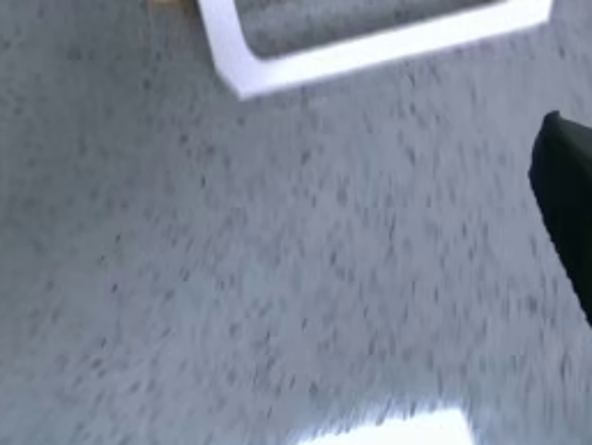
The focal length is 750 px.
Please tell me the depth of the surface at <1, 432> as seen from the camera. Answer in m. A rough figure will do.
0.34

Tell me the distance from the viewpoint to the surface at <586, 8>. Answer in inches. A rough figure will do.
14

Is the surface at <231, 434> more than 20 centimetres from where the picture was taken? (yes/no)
yes

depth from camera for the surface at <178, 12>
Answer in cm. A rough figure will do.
35

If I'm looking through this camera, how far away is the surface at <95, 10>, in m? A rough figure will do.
0.35

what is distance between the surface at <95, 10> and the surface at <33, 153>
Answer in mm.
75

